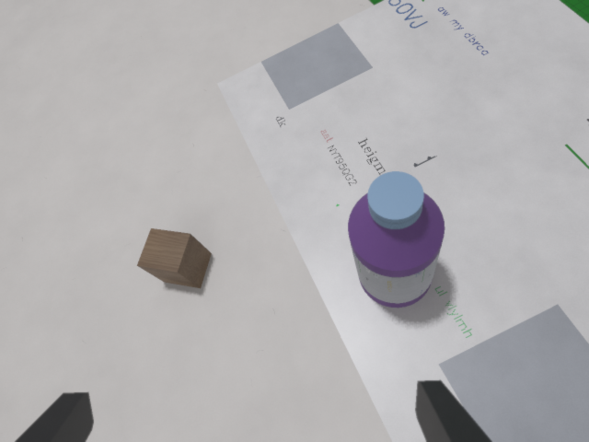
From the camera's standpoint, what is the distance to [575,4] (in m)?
1.25

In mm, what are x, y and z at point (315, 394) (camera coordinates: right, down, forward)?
(16, 133, 324)

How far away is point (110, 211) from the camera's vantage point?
44.0cm

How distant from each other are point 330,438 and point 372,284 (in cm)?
11.7

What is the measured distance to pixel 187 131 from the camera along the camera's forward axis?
465 millimetres

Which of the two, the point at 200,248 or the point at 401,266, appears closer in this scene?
the point at 401,266

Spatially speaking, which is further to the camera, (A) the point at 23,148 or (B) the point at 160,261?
(A) the point at 23,148

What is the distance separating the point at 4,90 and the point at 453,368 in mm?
630

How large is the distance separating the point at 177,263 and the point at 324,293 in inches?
4.87

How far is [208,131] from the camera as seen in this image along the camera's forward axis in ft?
1.51

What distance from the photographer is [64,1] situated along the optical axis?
24.57 inches

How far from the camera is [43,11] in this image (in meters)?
0.62

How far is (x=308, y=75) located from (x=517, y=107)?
8.30 inches

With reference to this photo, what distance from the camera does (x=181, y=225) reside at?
41.5cm

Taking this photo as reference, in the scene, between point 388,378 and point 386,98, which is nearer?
point 388,378

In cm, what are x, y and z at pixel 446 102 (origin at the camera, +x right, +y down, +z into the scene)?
(14.8, -11.5, 41.0)

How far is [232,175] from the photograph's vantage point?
42.7 cm
